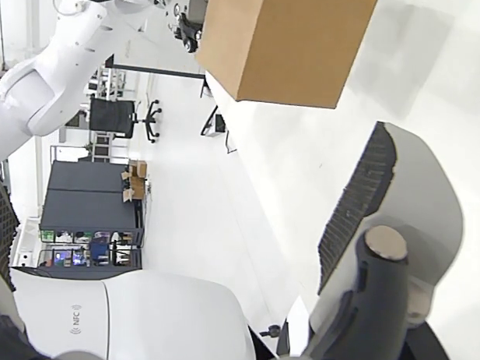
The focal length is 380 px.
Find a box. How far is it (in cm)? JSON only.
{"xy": [277, 40], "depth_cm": 23.8}
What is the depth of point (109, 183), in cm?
559.9
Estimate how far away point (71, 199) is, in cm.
537.8
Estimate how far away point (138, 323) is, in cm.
44.9
